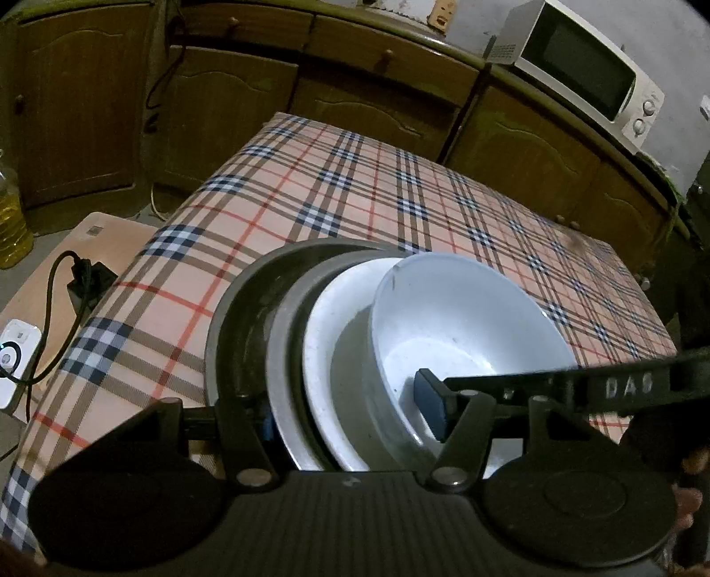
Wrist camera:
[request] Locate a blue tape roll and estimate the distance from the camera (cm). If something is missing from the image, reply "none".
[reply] none
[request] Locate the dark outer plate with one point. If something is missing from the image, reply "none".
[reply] x=239, y=310
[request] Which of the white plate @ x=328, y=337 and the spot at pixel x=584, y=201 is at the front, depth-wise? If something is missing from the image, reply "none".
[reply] the white plate @ x=328, y=337
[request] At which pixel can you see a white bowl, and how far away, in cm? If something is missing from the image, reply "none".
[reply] x=466, y=320, 18 centimetres
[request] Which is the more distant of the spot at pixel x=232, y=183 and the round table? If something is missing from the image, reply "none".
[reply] none
